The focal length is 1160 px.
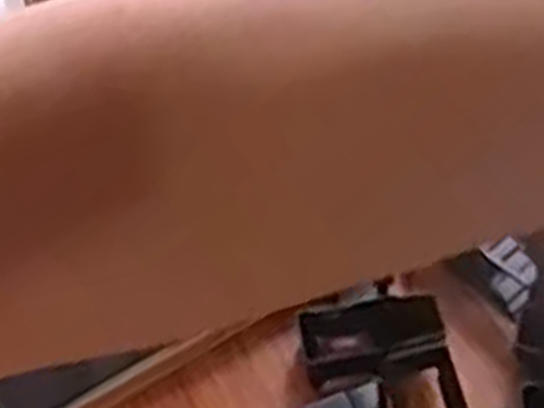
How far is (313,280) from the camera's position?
0.212 m

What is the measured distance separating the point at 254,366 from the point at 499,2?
0.877 ft

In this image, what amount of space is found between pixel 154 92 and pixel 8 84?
23 mm

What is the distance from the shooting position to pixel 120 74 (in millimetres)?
183

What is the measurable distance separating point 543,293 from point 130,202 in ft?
0.837

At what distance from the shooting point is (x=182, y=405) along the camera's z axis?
0.413m

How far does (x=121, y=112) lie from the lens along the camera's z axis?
7.27 inches

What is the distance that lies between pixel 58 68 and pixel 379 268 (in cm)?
6.8

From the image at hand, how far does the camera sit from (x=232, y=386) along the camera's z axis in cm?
42.1

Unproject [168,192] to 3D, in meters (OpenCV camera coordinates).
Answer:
(-0.017, -0.002, 0.188)

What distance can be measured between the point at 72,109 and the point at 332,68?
0.042 meters

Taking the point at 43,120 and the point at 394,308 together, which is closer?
the point at 43,120

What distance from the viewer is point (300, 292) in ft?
0.700

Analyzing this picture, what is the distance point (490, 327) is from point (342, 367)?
2.36 inches

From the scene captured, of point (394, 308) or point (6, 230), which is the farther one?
point (394, 308)

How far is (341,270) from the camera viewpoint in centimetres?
20.9

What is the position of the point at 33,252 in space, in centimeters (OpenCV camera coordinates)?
(-3.9, 0.8, 18.9)

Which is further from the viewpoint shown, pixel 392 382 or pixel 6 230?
pixel 392 382

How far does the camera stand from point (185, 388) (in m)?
0.420

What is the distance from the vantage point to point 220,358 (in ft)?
1.414

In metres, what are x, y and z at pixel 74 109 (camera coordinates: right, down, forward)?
(-0.032, -0.015, 0.184)
